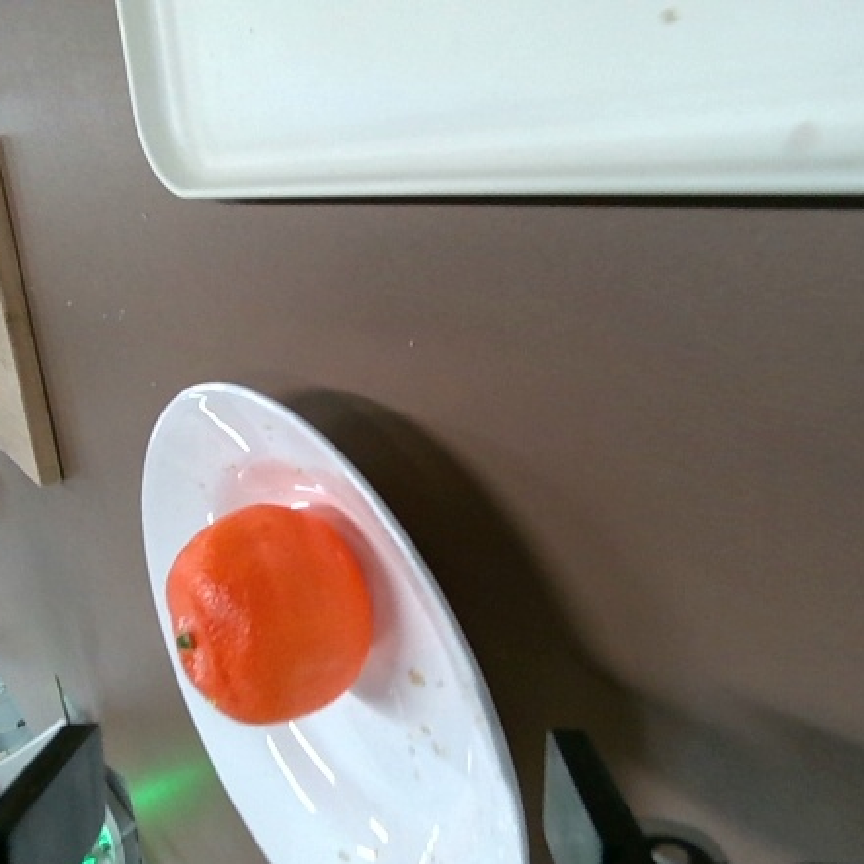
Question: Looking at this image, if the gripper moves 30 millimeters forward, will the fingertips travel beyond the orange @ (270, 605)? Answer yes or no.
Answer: no

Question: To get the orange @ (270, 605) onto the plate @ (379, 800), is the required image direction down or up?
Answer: down

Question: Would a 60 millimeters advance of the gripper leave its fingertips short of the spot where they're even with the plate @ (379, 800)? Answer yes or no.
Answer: yes

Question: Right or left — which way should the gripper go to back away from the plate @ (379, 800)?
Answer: left

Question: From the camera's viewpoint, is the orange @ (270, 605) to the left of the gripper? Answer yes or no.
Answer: yes

